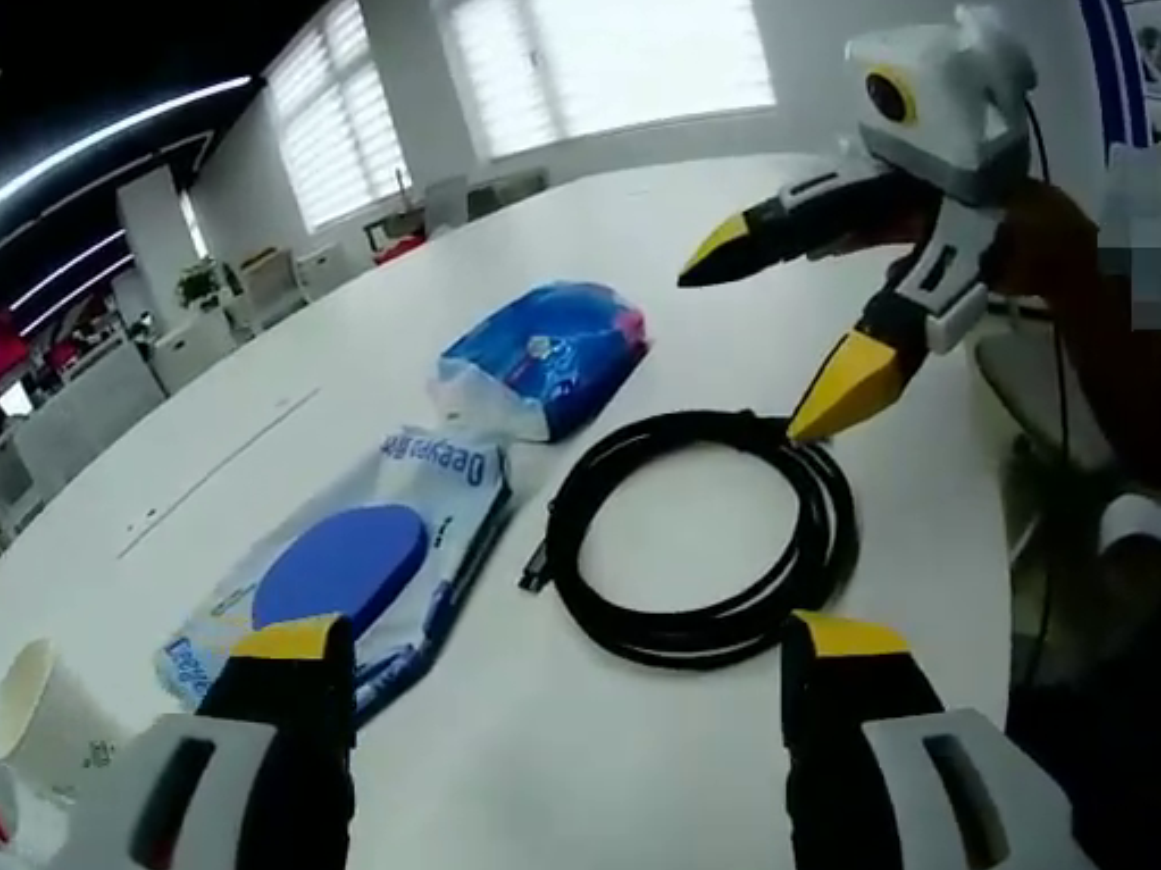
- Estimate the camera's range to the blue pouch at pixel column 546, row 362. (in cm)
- 29.6 cm
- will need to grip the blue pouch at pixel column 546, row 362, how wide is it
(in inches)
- 3.5 in
